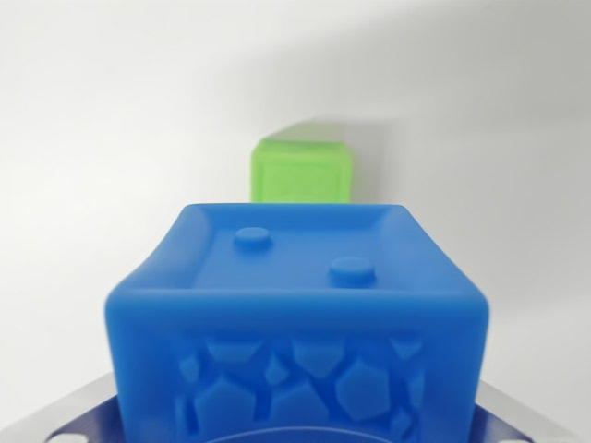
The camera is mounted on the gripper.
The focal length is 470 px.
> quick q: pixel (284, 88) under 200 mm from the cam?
no
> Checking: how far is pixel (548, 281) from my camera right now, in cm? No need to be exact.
Looks like 32 cm.
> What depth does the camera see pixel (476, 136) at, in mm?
295 mm from the camera.
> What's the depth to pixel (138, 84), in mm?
The depth is 287 mm.
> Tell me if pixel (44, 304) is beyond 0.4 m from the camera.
no
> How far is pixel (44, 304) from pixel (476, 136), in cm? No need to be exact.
They're about 31 cm apart.
